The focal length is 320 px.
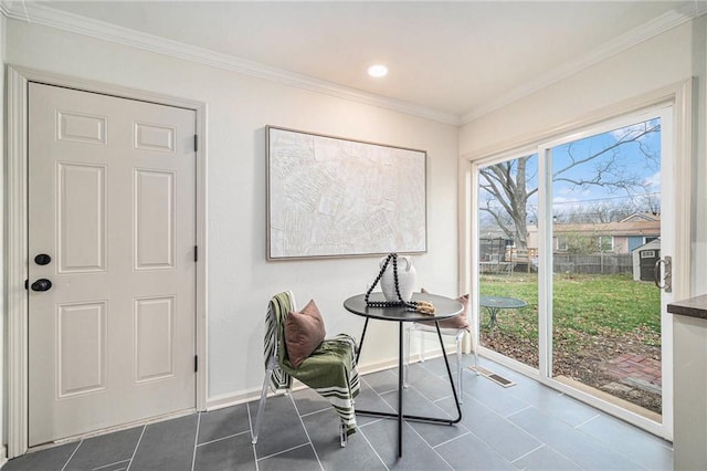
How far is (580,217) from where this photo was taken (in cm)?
238

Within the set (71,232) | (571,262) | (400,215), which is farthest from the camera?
(400,215)

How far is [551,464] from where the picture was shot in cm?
166

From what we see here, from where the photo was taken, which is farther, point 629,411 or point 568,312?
point 568,312

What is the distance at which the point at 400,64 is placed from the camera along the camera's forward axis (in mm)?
2324

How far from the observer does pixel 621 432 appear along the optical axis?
1.93m

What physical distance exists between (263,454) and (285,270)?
1168mm

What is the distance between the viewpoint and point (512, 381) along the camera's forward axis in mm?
2592

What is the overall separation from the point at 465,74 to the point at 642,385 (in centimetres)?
245

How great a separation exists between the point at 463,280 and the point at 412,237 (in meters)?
0.74

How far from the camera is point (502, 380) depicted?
8.56 ft

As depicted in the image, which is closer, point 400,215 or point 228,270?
point 228,270

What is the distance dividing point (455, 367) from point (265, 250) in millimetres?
1976

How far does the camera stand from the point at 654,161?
2.00m

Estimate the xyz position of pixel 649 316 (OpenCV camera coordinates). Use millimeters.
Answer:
(1871, 514, 2025)

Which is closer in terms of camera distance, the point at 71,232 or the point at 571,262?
the point at 71,232

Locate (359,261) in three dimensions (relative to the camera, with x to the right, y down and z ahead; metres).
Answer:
(0.05, 0.22, 2.77)

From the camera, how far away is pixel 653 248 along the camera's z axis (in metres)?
1.99

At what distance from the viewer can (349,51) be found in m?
2.16

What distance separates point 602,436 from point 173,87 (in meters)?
3.43

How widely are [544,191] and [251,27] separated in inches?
96.1

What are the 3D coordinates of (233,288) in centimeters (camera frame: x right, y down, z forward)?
(-85, 37, 227)

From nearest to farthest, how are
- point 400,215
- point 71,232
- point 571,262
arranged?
point 71,232 < point 571,262 < point 400,215
